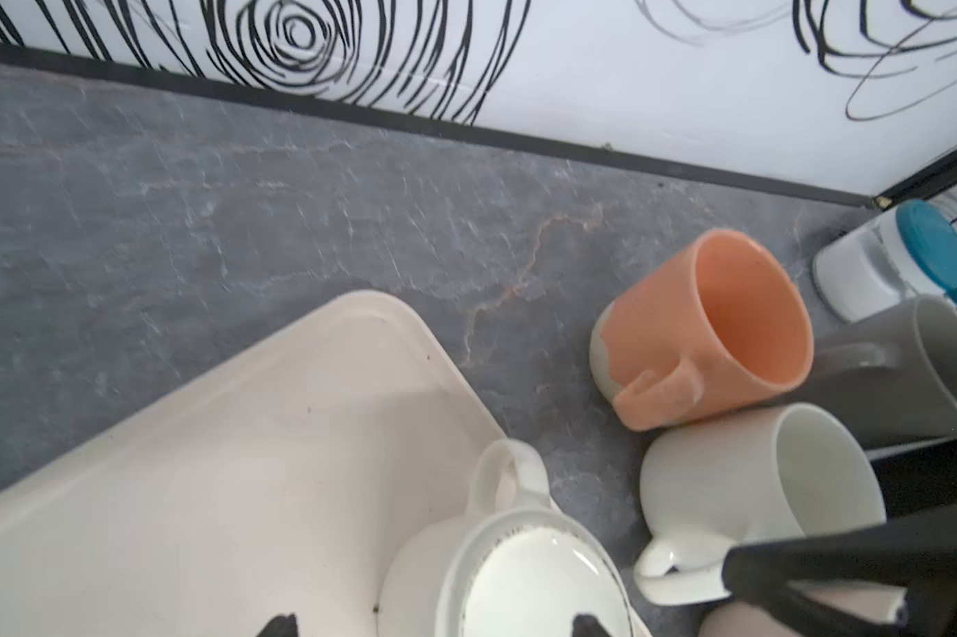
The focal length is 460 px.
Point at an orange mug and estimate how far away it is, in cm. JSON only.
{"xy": [703, 339], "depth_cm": 23.0}
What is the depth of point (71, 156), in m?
0.238
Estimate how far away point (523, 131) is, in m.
0.405
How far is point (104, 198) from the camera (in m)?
0.237
